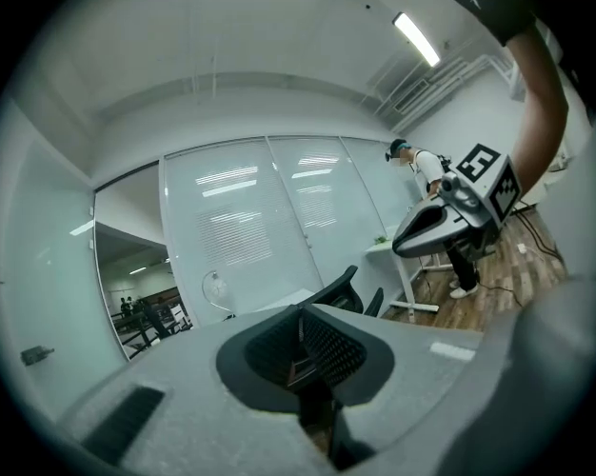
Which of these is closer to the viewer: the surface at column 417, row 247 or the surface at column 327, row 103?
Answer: The surface at column 417, row 247.
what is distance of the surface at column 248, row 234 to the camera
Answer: 4 feet.
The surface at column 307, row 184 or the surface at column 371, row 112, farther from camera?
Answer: The surface at column 371, row 112.
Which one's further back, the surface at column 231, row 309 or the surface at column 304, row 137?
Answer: The surface at column 304, row 137.
